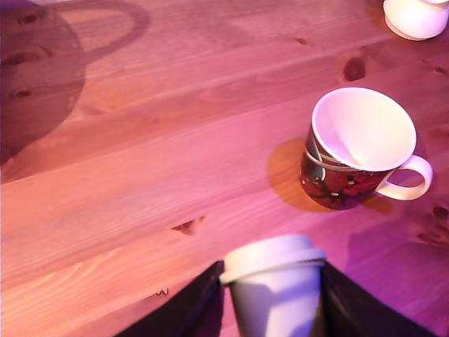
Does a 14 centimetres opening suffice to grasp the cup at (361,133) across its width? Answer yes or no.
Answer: yes
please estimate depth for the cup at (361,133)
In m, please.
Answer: 0.326
